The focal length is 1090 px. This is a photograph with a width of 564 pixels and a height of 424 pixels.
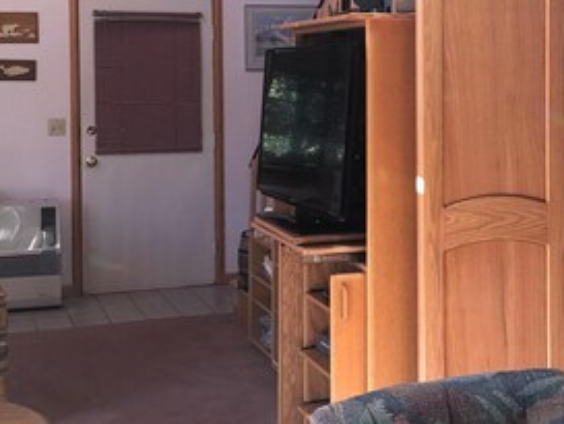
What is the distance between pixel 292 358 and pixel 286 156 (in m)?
0.75

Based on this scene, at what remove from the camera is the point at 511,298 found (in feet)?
10.4

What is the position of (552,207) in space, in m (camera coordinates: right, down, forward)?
(0.79, -0.01, 3.15)

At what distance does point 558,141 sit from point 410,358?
0.92 meters

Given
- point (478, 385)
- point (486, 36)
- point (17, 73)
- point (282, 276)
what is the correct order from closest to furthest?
point (478, 385) → point (486, 36) → point (282, 276) → point (17, 73)

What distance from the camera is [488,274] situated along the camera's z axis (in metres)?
3.13

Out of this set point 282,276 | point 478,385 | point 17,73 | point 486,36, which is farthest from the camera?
point 17,73

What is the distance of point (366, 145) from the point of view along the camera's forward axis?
11.5 feet

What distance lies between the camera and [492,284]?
3.14 m

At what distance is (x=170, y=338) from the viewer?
609 centimetres

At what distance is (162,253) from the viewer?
7.49m

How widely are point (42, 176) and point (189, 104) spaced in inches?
42.2

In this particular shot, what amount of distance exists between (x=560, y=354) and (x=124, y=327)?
3.60 metres

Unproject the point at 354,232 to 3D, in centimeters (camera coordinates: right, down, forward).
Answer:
(25, 7, 380)

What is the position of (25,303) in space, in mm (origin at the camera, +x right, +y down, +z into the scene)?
(-1553, 543, 6847)

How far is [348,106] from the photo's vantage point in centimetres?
359

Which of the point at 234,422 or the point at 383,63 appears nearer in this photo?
the point at 383,63

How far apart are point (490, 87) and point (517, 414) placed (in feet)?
4.21

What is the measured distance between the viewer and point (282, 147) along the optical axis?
13.8 feet

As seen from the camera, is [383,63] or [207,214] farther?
[207,214]

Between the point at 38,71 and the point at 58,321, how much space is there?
1632 millimetres

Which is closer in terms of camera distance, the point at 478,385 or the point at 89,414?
the point at 478,385

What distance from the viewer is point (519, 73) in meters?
3.05
